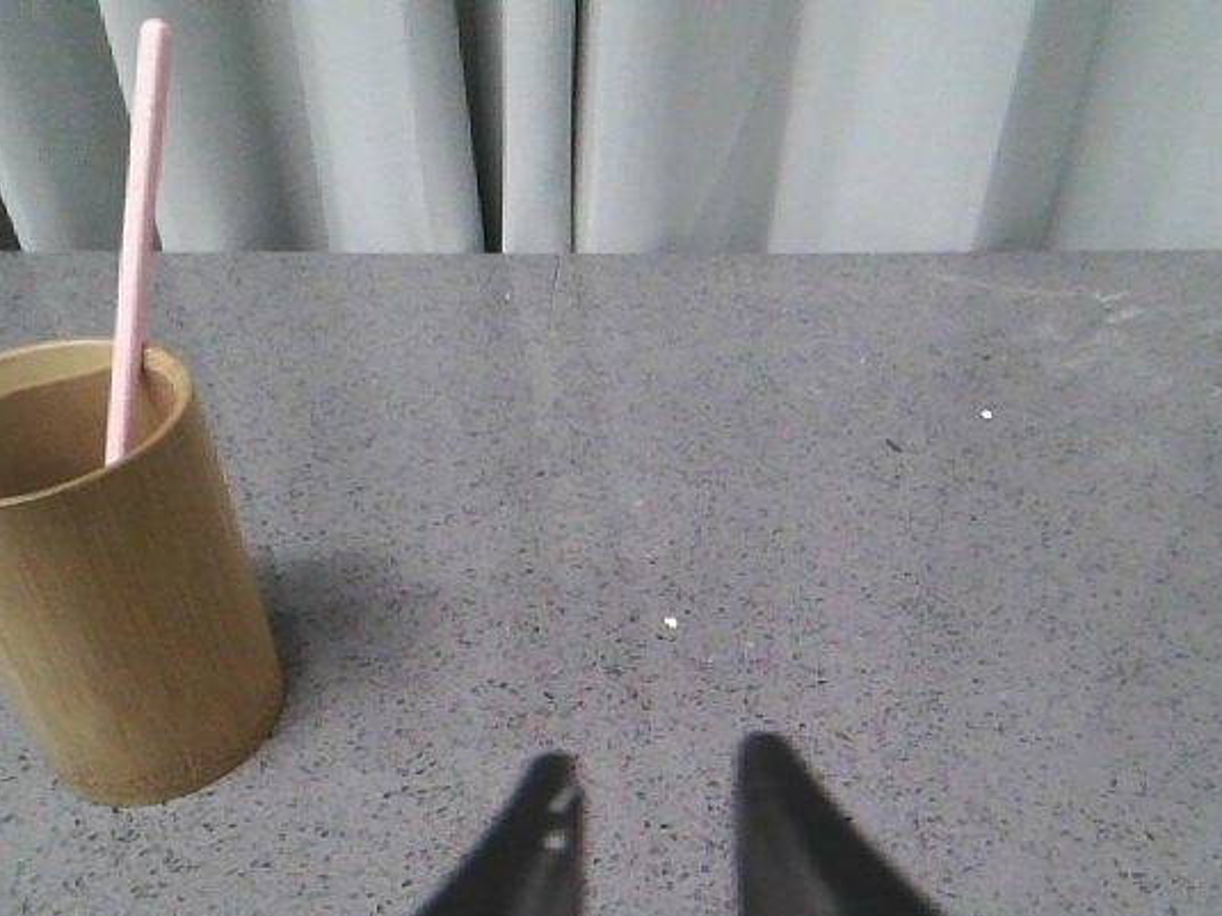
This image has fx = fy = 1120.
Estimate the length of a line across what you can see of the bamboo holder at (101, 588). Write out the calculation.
True span ≈ 14.5 cm
Edges: (22, 348), (161, 798)
Apparent span = sqrt((161 - 22)^2 + (798 - 348)^2) = 471 px
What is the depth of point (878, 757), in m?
0.384
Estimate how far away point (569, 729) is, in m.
0.392
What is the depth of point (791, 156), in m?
0.669
